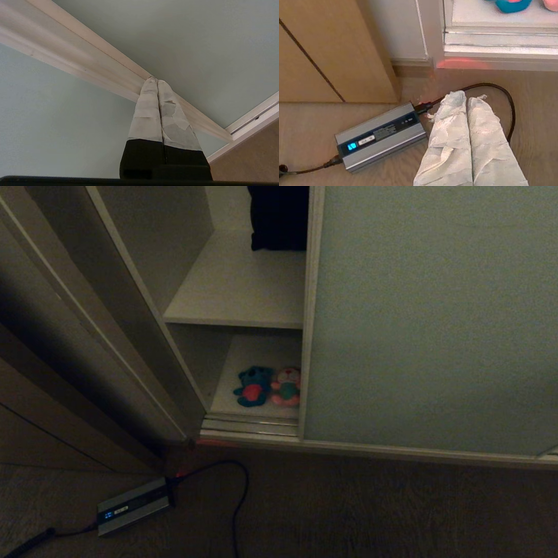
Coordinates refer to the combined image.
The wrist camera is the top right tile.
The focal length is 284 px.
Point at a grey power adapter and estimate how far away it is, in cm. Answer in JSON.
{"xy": [380, 135], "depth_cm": 75.1}
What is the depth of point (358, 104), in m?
0.85
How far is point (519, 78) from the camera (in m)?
0.85
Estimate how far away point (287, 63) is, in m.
0.65
